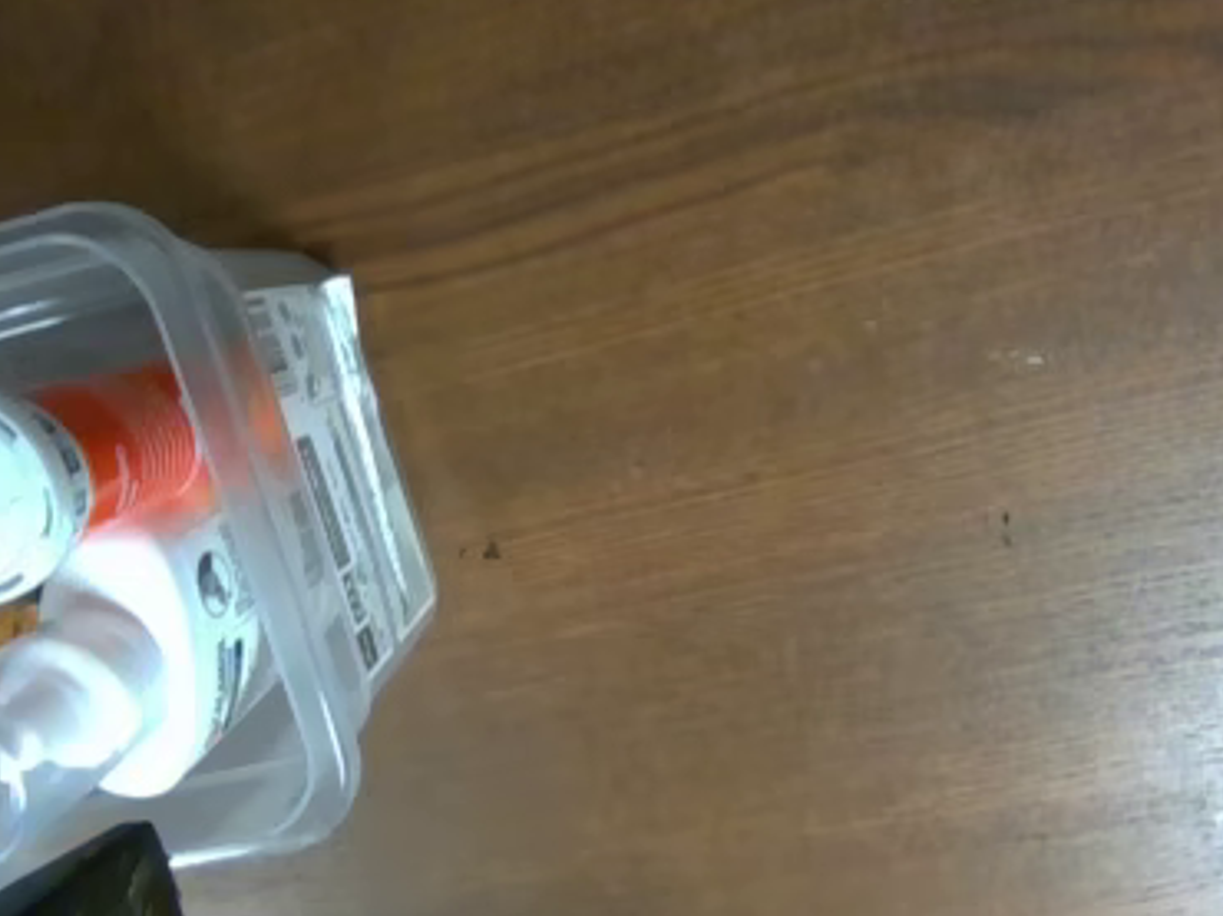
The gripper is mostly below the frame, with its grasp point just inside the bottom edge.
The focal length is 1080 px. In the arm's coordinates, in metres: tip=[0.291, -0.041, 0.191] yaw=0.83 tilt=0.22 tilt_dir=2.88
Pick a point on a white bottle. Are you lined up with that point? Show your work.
White bottle: at (100, 702)
Spot straight below the gripper: (743, 449)
Error right in the image ≈ -0.114 m
Error up in the image ≈ -0.028 m
Image right, in the arm's axes = (cos(yaw), sin(yaw)) = (cos(0.83), sin(0.83)) = (0.675, 0.738)
Image up, in the arm's axes = (-sin(yaw), cos(yaw)) = (-0.738, 0.675)
Move = error right × image right + error up × image up = -0.114 × (0.675, 0.738) + (-0.028) × (-0.738, 0.675) = (-0.056, -0.103) m
Target = tip + move = (0.291, -0.041) + (-0.056, -0.103) = (0.235, -0.144) m
Length of the move = √((-0.056)² + (-0.103)²) = 0.117 m
Lined up (within 0.02 m)? 0.117 ≥ 0.02, so no
